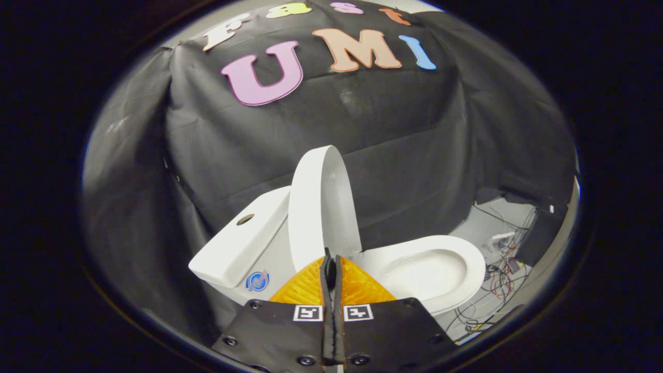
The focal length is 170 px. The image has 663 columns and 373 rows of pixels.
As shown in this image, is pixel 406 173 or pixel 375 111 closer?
pixel 375 111

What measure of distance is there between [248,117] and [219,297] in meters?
0.71

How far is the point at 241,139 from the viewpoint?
1.737 ft

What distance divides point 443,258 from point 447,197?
0.56 meters

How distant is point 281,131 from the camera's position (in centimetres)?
55.8

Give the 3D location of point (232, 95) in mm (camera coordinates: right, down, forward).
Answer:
(-402, -437, 455)

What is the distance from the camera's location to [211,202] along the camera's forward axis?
53.7cm

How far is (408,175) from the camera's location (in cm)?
72.7

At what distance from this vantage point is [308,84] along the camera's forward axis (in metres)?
0.49

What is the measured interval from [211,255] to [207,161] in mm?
495

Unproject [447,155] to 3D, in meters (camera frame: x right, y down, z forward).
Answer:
(0.598, -0.232, 0.750)

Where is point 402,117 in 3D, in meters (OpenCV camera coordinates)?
(0.283, -0.374, 0.622)

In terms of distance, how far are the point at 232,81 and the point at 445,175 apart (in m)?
1.12

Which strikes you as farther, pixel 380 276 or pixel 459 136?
pixel 459 136

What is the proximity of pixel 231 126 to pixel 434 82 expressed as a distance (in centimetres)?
96.9

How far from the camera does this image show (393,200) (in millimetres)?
747

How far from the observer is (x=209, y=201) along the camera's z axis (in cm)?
53.4

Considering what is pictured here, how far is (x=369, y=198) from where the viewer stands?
2.340 ft

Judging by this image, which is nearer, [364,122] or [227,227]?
[227,227]

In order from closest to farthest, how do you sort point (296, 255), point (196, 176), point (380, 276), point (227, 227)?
point (296, 255), point (227, 227), point (380, 276), point (196, 176)

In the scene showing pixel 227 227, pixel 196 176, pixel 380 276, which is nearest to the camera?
pixel 227 227

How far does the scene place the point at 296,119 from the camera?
21.73 inches
